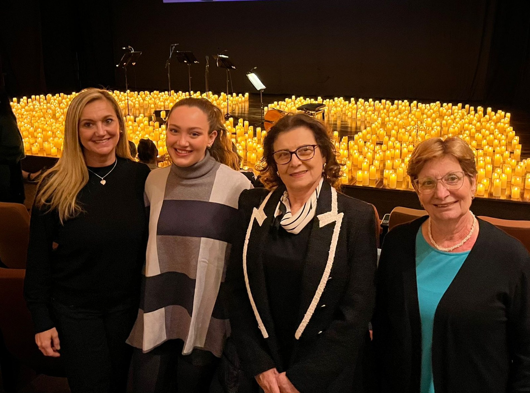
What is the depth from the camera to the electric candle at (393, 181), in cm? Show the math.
Edge pixels: (392, 172), (392, 188)
True size parallel to the image plane ≈ 13.5 cm
Size in the image = 188 - 172 = 16 px
Focal length ≈ 540 px
Depth = focal length × true size / size in the image = 540 × 13.5 / 16 = 455.6 cm
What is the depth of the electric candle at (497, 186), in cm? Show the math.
Edge pixels: (497, 178), (496, 197)
True size parallel to the image plane ≈ 14.8 cm
Size in the image = √((497 - 496)² + (197 - 178)²) = 19 px
Depth = focal length × true size / size in the image = 540 × 14.8 / 19 = 420.6 cm
